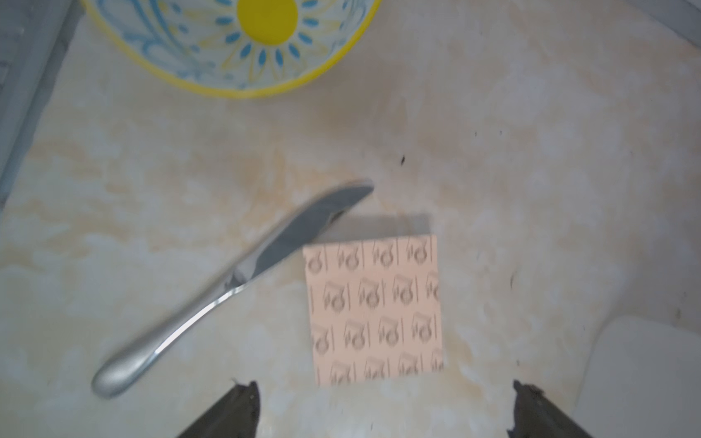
is the camera less than 3.5 inches away from the yellow-and-blue bowl at (x=229, y=30)
No.
Estimate how far from the lens the metal knife at (x=234, y=282) is.
About 6.6 inches.
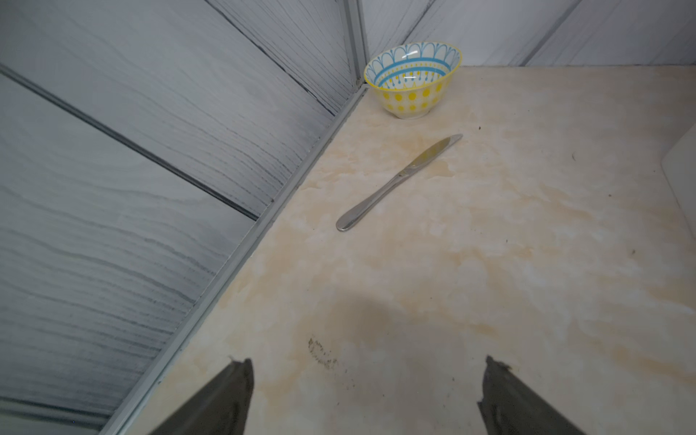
is the camera less than 5 inches away from pixel (x=591, y=201)
No.
Estimate how far from the lens the table knife at (x=399, y=180) is.
About 10.9 inches.
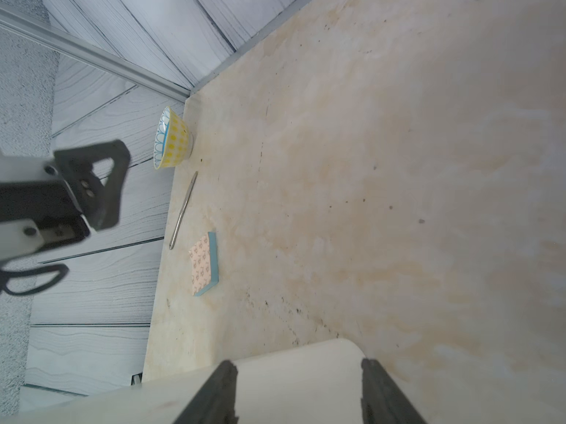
is the camera less than 50 inches away from the thin silvery stick at (x=183, y=210)
Yes.
Estimate how far from the lens pixel (x=442, y=358) is.
About 5.2 inches.
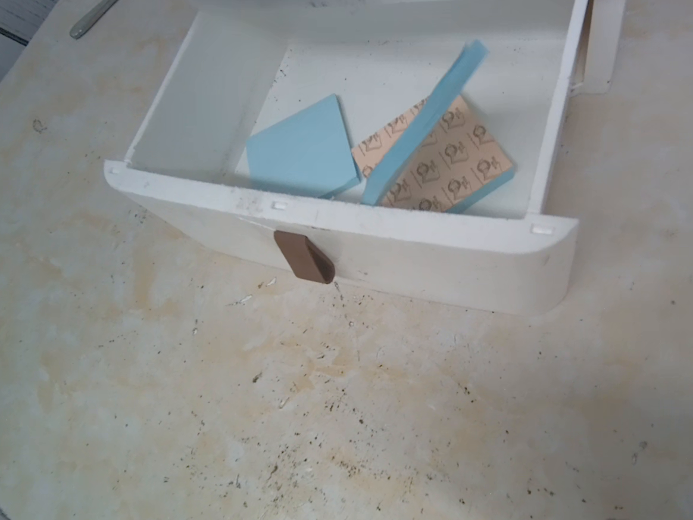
is the camera less than 7 inches away from pixel (x=93, y=309)
No.
Estimate how far from the lens the drawer at (x=417, y=258) is.
About 7.2 inches.
